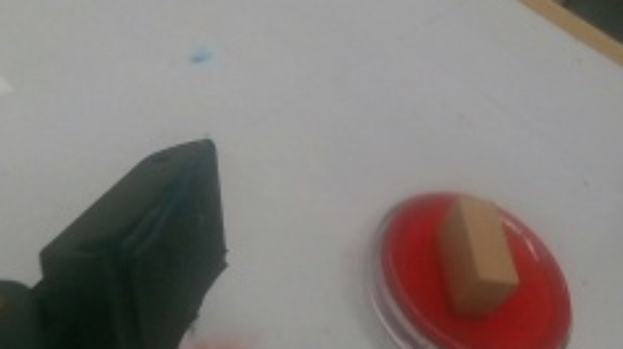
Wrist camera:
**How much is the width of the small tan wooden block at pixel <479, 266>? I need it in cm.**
Roughly 2.4 cm.

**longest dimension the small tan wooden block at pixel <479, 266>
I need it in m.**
I make the small tan wooden block at pixel <479, 266> about 0.040 m.

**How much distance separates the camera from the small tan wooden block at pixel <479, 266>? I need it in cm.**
It's roughly 18.2 cm from the lens.

